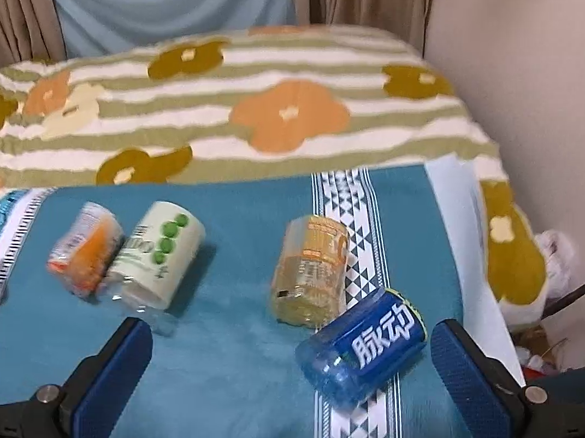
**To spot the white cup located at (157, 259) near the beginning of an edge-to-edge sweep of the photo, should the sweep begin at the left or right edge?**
left

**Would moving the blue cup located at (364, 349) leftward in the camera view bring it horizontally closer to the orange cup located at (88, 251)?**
yes

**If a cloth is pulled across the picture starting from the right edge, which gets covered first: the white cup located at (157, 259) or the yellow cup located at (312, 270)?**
the yellow cup

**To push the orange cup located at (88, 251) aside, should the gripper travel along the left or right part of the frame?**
left

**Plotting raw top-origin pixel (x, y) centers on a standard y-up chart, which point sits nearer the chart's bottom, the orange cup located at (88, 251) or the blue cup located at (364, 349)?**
the orange cup

